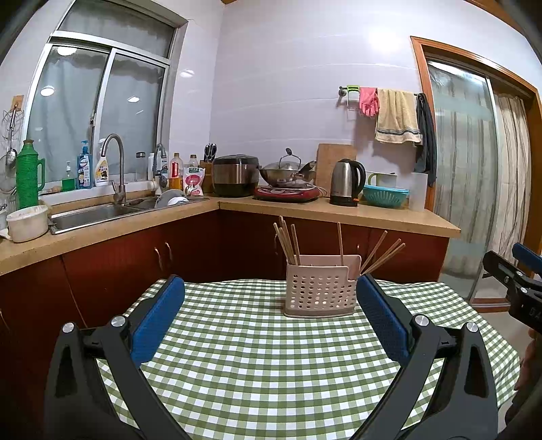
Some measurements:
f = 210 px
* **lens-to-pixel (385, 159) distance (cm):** 114.9
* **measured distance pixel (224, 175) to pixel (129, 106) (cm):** 95.7
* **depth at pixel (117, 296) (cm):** 52.5
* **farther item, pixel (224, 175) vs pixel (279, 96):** pixel (279, 96)
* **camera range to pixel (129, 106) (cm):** 108.6
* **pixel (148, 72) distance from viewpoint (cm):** 113.7
